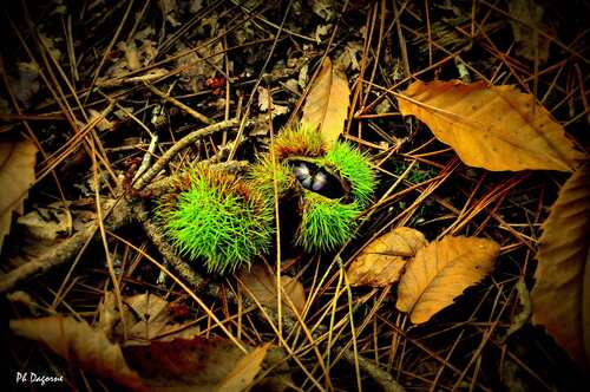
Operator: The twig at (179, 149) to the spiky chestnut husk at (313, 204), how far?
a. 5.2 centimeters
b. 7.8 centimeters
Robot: b.
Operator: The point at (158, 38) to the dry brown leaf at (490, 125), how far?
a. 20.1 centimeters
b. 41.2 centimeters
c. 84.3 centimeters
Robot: a.
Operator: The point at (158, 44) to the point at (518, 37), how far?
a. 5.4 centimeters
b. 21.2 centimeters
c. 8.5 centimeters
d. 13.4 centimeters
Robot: b.
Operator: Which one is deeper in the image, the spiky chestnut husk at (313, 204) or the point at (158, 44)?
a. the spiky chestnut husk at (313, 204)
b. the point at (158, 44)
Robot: b.
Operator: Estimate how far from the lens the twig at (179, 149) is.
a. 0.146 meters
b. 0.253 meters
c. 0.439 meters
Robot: b.
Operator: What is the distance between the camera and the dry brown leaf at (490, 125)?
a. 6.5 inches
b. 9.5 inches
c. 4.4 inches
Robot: b.
